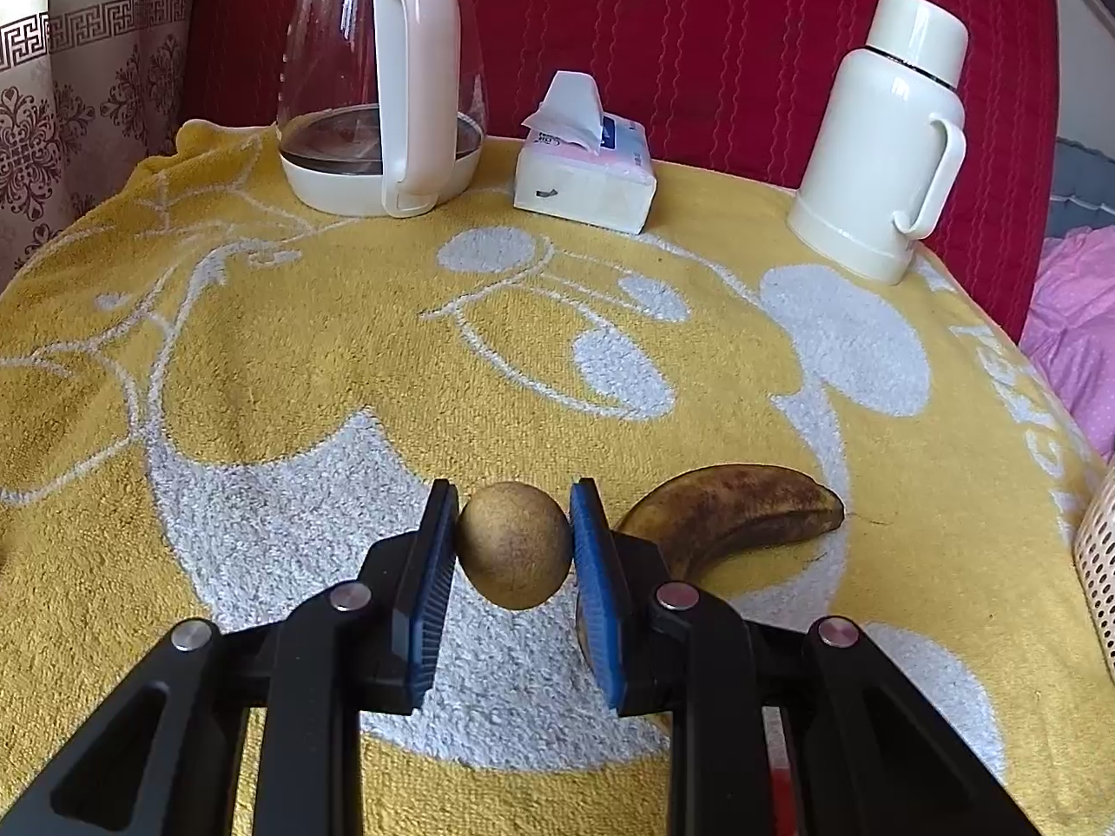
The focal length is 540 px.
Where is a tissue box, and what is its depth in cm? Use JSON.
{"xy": [603, 187], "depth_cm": 33.6}
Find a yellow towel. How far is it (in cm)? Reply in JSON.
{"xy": [221, 386], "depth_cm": 19.7}
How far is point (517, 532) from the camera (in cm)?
11.1
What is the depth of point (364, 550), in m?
0.160
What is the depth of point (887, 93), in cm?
29.5
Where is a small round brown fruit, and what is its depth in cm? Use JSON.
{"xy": [511, 531], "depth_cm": 11.1}
